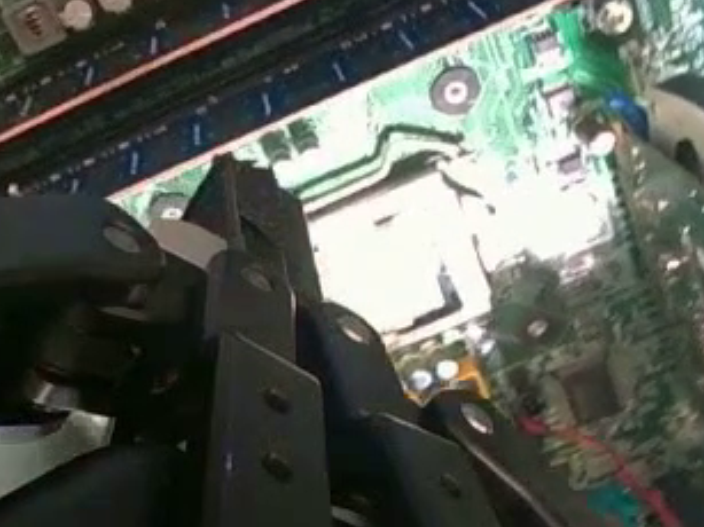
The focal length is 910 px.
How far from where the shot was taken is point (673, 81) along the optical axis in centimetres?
20.2

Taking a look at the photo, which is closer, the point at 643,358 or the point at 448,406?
the point at 448,406

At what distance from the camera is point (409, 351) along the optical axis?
25.6cm

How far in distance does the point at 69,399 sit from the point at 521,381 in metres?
0.186

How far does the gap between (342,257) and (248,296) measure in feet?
0.397

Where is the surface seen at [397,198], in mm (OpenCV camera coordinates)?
(11, -16, 228)

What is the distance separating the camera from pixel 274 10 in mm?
173

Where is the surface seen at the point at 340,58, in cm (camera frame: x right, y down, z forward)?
(-0.3, -4.3, 19.0)

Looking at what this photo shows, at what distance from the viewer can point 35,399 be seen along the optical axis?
0.331ft

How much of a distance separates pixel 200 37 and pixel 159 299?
0.080 meters

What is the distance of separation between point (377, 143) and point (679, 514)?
0.153 m

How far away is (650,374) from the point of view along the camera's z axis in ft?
0.907

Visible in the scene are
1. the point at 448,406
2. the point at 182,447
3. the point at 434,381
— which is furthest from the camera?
the point at 434,381

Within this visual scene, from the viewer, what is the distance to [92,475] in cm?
7.8

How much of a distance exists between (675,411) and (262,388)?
222 millimetres

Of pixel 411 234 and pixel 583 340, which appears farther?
pixel 583 340

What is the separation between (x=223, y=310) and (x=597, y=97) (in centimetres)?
15.0

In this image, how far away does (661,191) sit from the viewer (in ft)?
0.694

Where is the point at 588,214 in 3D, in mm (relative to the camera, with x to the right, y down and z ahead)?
(60, -13, 245)

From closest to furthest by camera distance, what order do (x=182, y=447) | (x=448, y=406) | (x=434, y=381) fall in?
(x=182, y=447) < (x=448, y=406) < (x=434, y=381)

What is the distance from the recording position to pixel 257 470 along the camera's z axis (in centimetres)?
7.9

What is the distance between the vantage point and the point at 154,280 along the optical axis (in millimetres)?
108
